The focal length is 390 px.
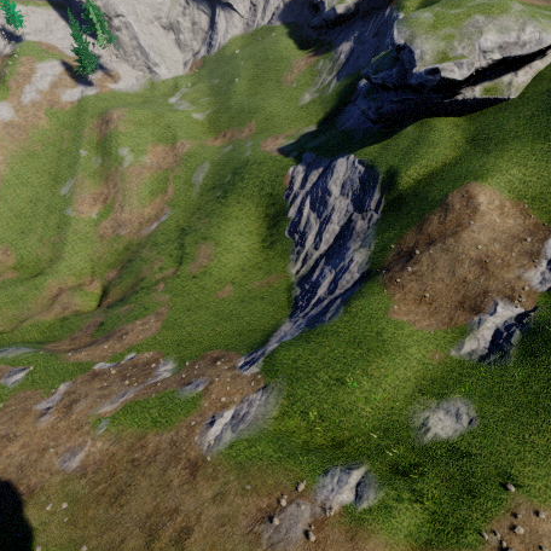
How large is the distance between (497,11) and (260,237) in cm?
2590

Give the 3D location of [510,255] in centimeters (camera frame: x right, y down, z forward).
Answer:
(1312, -114, 2218)

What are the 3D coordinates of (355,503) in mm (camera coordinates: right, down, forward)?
(2990, 8547, 14747)

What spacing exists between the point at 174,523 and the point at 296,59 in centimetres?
5983

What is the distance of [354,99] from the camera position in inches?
1794

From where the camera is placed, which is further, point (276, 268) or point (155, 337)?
point (276, 268)

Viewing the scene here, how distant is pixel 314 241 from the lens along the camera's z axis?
114ft

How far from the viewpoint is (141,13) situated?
66479 millimetres

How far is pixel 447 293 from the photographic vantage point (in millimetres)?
22458

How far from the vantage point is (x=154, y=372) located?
25456 millimetres

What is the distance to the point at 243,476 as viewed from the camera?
16.8 m

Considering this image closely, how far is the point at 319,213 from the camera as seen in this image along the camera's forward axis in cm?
3560

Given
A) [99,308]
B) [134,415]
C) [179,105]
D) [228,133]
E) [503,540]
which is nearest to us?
[503,540]

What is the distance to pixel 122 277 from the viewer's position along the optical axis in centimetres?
4191

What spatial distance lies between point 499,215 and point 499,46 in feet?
44.5

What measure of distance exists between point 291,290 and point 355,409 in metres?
14.5

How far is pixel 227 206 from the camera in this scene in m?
43.4

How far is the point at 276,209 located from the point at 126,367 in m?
21.8

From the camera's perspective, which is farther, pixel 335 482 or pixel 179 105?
pixel 179 105

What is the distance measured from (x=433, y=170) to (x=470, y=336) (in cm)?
1411

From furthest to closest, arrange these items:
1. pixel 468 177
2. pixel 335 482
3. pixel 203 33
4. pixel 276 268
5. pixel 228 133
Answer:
pixel 203 33 > pixel 228 133 > pixel 276 268 > pixel 468 177 > pixel 335 482

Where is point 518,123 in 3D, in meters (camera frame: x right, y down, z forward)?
(16.43, -10.29, 26.75)

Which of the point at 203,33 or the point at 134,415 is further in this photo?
the point at 203,33
